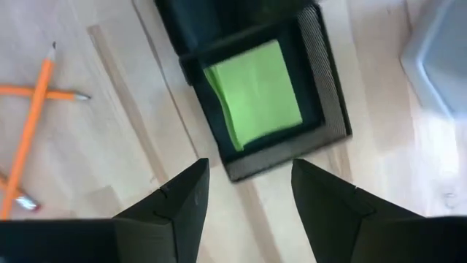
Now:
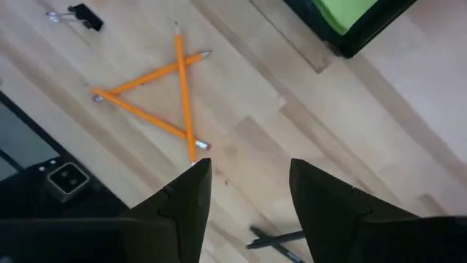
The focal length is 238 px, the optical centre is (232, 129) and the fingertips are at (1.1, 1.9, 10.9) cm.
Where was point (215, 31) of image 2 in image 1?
[105, 78]
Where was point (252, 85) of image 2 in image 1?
[127, 155]
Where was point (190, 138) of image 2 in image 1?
[11, 189]
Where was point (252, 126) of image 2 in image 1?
[109, 199]
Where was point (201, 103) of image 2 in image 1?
[51, 153]
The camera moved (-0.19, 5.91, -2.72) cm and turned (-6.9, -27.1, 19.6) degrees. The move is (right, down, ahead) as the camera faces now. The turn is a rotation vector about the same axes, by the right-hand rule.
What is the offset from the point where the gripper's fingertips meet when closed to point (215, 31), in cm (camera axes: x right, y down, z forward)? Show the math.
Match in image 1: (105, 78)
Lens distortion: small
Corrected for the turn = (105, 78) rotated by (6.9, 27.1, -19.6) degrees = (212, 79)
Shift in y = 79 - 31 = 48 px
Pixels from centre = 79 - 129 = -50 px
Depth = (focal length * move down - pixels from centre * move ahead) / shift = (238 * 5.91 - (-50) * (-2.72)) / 48 = (1406.58 - 136) / 48 = 1270.58 / 48 = 26.5 cm
Right of the camera = (x - centre x) * depth / focal length = (215 - 232) * 26.5 / 238 = -1.9 cm
Down from the camera = (y - centre y) * depth / focal length = (31 - 129) * 26.5 / 238 = -10.9 cm
From the fingertips = (right, down, depth) - fingertips = (-1.9, -10.9, 26.5) - (1.1, 1.9, 10.9) = (-3.0, -12.8, 15.6) cm
Would closing now pinch that exact spot? no
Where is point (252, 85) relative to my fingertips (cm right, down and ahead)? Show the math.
Match in image 1: (127, 155)
Lens distortion: small
Corrected for the turn = (127, 155) rotated by (6.9, 27.1, -19.6) degrees = (253, 138)
Shift in y = 138 - 85 = 53 px
Pixels from centre = 138 - 129 = 9 px
Depth = (focal length * move down - pixels from centre * move ahead) / shift = (238 * 5.91 - 9 * (-2.72)) / 53 = (1406.58 - (-24.48)) / 53 = 1431.06 / 53 = 27.0 cm
Right of the camera = (x - centre x) * depth / focal length = (252 - 232) * 27.0 / 238 = 2.3 cm
Down from the camera = (y - centre y) * depth / focal length = (85 - 129) * 27.0 / 238 = -5.0 cm
From the fingertips = (right, down, depth) - fingertips = (2.3, -5.0, 27.0) - (1.1, 1.9, 10.9) = (1.2, -6.9, 16.1) cm
Would closing now pinch that exact spot? no
